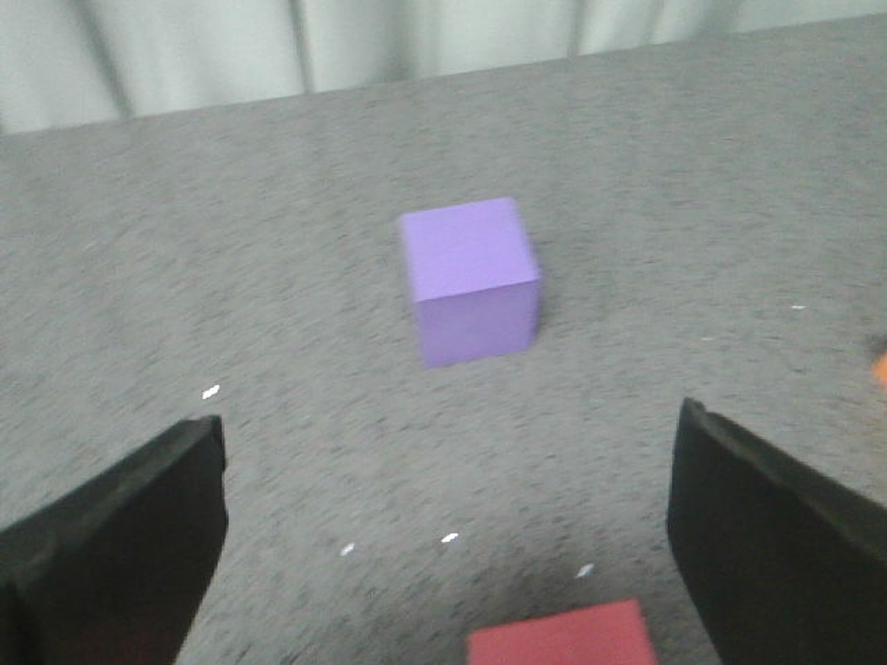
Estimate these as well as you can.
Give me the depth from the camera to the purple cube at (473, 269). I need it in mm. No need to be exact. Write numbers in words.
three hundred thirty-seven millimetres
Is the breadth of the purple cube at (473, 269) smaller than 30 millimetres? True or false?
false
